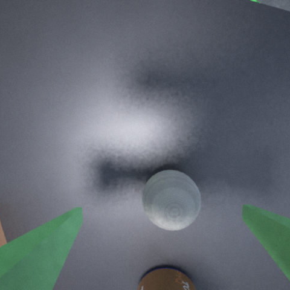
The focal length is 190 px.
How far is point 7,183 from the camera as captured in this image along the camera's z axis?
165 mm

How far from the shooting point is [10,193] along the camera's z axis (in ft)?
0.544

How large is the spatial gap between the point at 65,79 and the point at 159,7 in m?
0.094

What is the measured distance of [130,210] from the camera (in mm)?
164

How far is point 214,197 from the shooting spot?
6.33 inches

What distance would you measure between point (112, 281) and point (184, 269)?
0.068 m

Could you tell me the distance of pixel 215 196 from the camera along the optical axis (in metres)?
0.161

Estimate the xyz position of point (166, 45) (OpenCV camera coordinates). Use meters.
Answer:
(0.017, -0.079, 0.148)

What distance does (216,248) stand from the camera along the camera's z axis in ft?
0.544

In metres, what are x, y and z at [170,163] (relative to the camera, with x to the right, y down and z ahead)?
(0.021, 0.016, 0.159)

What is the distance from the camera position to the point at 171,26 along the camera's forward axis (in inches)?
5.77

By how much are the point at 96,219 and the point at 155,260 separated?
0.065 meters

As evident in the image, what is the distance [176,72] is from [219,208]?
0.394 ft

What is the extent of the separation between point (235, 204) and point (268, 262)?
0.059m

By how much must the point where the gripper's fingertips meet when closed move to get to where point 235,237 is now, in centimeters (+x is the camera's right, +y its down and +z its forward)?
(6.8, 3.8, 4.8)

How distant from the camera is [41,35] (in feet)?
0.491

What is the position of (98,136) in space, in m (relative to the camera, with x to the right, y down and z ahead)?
(-0.040, -0.008, 0.158)

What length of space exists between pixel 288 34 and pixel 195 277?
8.42 inches

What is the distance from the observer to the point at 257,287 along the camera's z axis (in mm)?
169
